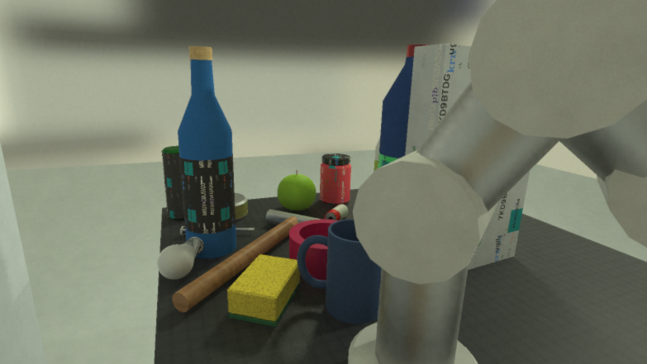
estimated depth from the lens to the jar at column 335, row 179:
30 inches
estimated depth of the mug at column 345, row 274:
16 inches
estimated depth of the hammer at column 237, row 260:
19 inches
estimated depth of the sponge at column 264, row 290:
16 inches
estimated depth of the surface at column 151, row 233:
102 inches
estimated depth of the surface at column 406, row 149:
19 inches
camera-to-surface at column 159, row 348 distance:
14 inches
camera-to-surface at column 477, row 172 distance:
9 inches
